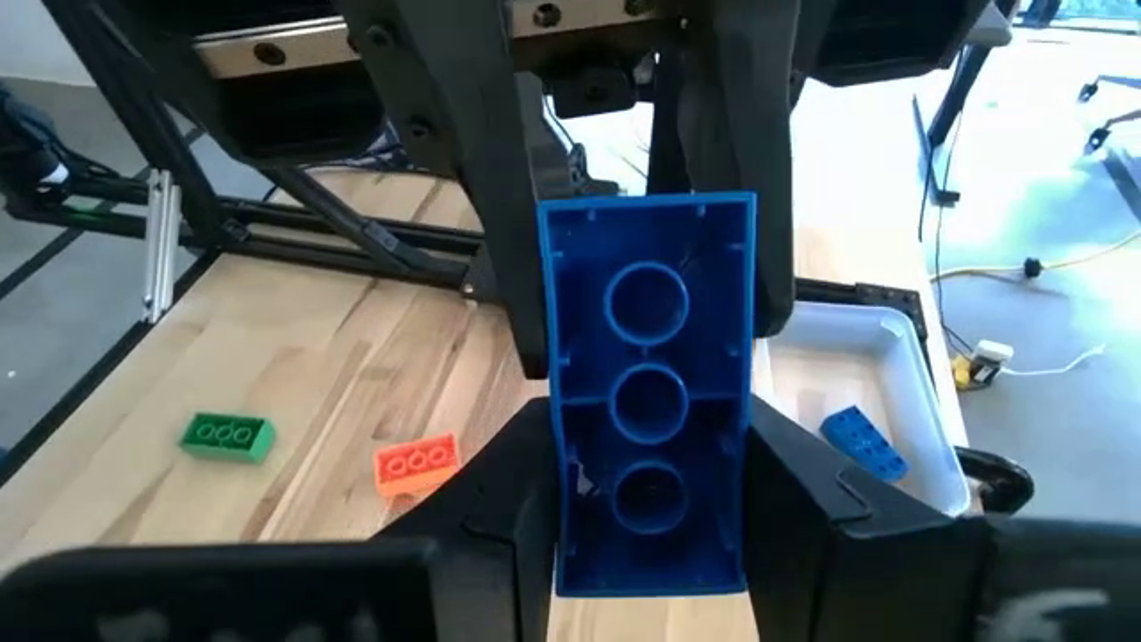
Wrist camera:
[request] Counting pixel columns from the left edge, does the green block seen at (232, 437) come after the middle column?
[reply] No
[request] In pixel coordinates with the origin at the top-left and y increasing downward, which has the larger y value: the green block seen at (232, 437) or the blue block seen at (648, 257)?
[reply] The green block
[request] Suppose scene points in front of the lens get negative z values. Which object's z is the maximum of the two, the blue block seen at (648, 257) or the green block seen at (232, 437)?
[reply] The blue block
[request] Tallying items from right to left across the image, does the green block seen at (232, 437) get tallied before the blue block seen at (648, 257)?
[reply] No
